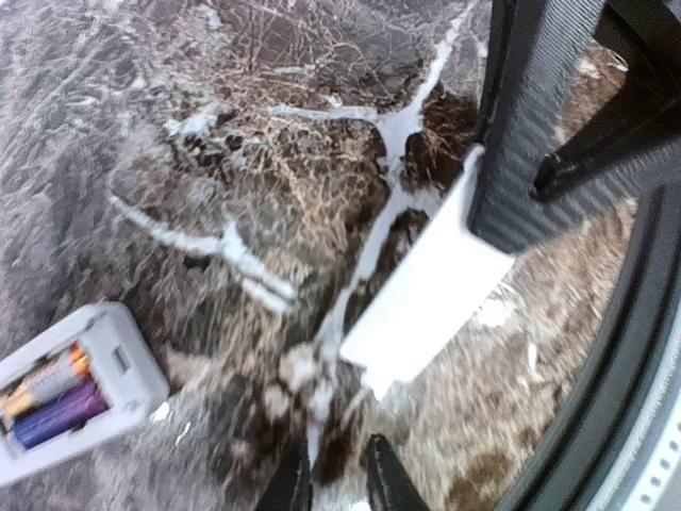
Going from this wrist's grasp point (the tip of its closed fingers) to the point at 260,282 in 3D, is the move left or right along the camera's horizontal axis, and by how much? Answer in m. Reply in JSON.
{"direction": "left", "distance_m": 0.024}

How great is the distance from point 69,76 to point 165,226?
3.15 inches

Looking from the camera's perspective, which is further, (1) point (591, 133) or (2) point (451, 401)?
(2) point (451, 401)

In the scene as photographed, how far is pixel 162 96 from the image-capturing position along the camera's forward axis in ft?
0.359

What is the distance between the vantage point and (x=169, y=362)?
103 mm

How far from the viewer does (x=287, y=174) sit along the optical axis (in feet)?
0.366

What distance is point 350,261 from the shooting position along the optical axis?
0.111m

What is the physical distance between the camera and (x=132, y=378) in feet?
0.277

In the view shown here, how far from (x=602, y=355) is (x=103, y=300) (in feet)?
0.621

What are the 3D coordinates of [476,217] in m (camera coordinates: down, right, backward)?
(-0.008, 0.030, -0.072)

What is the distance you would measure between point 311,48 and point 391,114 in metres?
0.038

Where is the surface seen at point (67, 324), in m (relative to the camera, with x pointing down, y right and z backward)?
(0.018, -0.072, -0.080)

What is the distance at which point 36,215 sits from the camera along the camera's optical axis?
10.0cm

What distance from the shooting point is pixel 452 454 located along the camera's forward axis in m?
0.109

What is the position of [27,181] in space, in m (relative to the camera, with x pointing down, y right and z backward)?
(-0.028, -0.113, -0.101)

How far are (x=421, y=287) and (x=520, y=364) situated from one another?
6.3cm

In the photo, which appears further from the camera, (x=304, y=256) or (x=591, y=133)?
(x=304, y=256)

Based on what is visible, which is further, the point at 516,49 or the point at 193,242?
the point at 193,242

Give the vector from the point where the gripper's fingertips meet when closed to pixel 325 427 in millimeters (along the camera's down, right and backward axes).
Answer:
(-1, -4, -14)

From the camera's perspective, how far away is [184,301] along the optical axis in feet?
0.344

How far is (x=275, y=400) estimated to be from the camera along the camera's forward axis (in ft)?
0.345

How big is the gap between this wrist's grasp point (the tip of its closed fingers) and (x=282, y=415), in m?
0.022

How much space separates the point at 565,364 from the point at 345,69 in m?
0.137

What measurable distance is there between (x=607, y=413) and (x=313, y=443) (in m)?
0.127

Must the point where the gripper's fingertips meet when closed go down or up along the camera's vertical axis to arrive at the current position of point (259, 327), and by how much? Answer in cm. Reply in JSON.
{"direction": "up", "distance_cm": 3.3}
